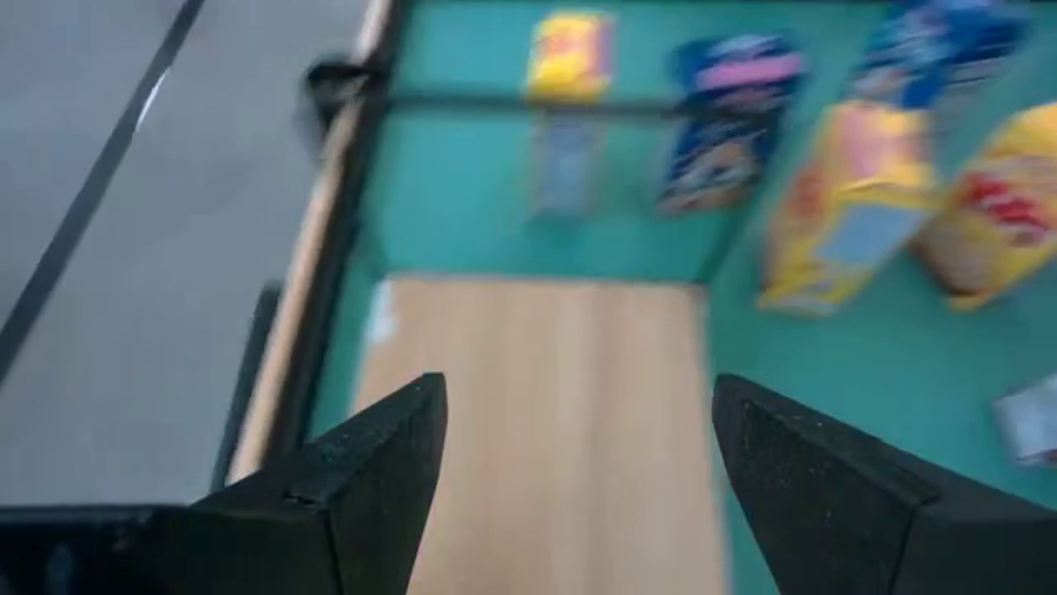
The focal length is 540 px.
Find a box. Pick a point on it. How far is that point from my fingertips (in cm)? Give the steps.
Where the fingertips would meet: pixel (582, 396), depth ≈ 11.0 cm
Box: pixel (856, 207), depth ≈ 27.6 cm
Forward = object depth - fingertip depth = 27.6 - 11.0 = 16.6 cm
Right of the fingertips ≈ 15.8 cm
Down from the fingertips ≈ -6.9 cm
Straight-line distance = sqrt(forward^2 + right^2 + down^2) = sqrt(16.6^2 + 15.8^2 + (-6.9)^2) = 23.9 cm
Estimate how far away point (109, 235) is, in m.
1.439
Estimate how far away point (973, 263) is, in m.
0.350
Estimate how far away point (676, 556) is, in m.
0.258
